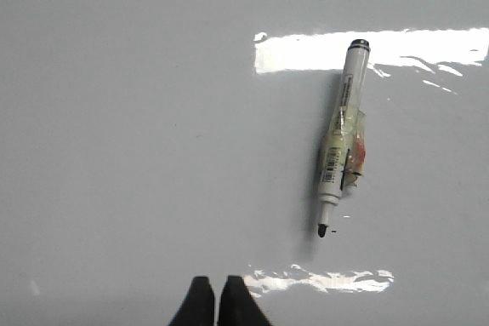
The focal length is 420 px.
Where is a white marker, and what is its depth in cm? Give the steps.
Location: (338, 149)
Edge pixels: (337, 204), (352, 40)
Size in pixels = √((352 − 337)² + (204 − 40)²) = 165 px
True size ≈ 11.3 cm
Distance from the camera = focal length × true size ÷ size in pixels = 420 × 11.3 ÷ 165 = 28.8 cm
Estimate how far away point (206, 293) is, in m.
0.100
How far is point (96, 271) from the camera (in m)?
0.266
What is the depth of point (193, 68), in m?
0.308
